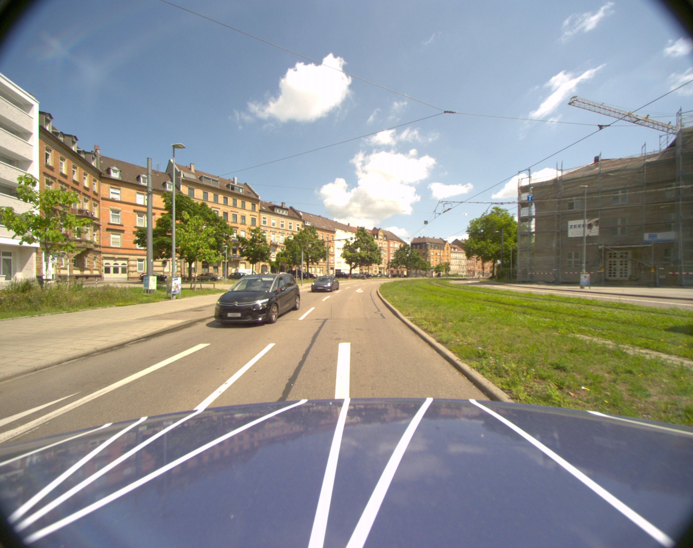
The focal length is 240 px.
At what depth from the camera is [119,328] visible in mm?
7396

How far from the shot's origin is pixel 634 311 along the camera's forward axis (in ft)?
31.8

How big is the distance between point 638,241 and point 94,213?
6455cm

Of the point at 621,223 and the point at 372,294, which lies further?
the point at 621,223

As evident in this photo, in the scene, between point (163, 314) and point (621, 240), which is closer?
point (163, 314)

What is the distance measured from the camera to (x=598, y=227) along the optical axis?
87.2 ft

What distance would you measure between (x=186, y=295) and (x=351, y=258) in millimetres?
42035

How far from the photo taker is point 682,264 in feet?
79.0

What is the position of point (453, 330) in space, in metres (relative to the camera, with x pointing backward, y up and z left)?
(-6.43, -1.41, -2.80)

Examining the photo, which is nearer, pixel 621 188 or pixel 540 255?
pixel 621 188

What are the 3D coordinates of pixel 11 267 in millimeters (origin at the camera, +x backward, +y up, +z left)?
(-24034, 930, 33271)

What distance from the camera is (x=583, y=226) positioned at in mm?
27339

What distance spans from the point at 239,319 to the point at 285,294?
193 centimetres

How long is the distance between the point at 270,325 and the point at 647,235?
37.0 metres

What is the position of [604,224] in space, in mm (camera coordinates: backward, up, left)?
(-27400, 5917, -28936)

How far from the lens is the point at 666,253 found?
2487cm

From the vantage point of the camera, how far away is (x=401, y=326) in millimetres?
7580

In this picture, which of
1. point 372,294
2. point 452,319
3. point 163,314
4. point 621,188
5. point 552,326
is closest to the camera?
point 552,326

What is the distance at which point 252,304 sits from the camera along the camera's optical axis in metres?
7.24

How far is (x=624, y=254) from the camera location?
2669 cm

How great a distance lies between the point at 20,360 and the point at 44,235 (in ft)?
26.5

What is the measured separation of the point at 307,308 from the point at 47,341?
26.6ft

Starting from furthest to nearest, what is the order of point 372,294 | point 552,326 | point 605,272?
1. point 605,272
2. point 372,294
3. point 552,326
